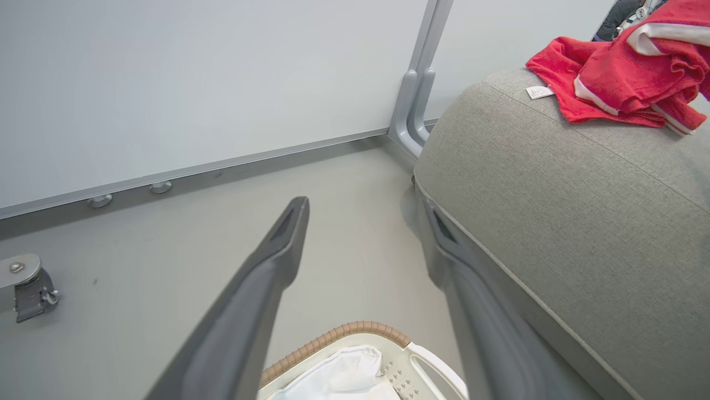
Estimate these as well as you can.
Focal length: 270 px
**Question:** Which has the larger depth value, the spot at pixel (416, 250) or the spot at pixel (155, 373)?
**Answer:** spot at pixel (416, 250)

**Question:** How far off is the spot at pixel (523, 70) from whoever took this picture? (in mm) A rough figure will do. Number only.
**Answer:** 427

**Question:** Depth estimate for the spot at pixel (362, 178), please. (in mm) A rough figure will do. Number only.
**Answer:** 687

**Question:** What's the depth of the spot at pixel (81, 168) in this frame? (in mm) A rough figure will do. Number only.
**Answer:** 393

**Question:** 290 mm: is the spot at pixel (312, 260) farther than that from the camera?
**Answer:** yes

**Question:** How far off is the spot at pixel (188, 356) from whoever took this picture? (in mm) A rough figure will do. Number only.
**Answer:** 52

